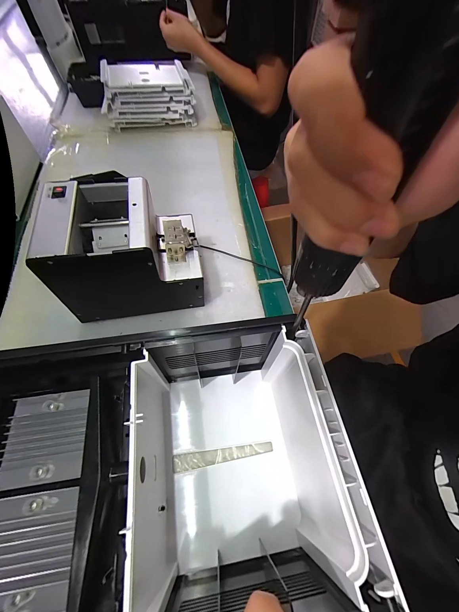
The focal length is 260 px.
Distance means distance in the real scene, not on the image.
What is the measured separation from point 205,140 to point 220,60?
0.972 ft

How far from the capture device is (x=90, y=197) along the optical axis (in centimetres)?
33.5

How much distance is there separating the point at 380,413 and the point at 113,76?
916 mm

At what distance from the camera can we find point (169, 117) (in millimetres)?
630

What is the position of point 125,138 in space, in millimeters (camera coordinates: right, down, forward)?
(-255, -410, 628)

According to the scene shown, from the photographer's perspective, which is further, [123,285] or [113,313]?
[113,313]

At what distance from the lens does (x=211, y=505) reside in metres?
0.275

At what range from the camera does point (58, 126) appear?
62.7 cm

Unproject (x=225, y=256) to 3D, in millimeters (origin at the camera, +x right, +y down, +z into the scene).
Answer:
(-7, -86, 450)

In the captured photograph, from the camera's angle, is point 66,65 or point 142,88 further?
point 66,65

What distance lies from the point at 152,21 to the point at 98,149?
488 millimetres

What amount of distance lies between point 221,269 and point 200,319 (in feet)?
0.329

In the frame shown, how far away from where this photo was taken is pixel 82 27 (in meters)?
0.792

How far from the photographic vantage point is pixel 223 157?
2.013ft

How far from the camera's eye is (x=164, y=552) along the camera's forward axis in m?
0.252

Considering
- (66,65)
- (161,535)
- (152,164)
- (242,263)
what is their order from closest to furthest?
(161,535)
(242,263)
(152,164)
(66,65)

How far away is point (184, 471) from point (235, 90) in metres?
0.955

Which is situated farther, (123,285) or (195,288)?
(195,288)

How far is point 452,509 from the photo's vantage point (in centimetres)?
22.6

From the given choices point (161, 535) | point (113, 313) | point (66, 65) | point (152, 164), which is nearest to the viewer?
point (161, 535)

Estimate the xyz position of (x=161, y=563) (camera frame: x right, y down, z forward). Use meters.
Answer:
(-0.065, 0.247, 0.246)

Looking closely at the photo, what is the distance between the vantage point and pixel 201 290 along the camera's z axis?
1.184 ft

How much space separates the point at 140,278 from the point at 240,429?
22.2 cm
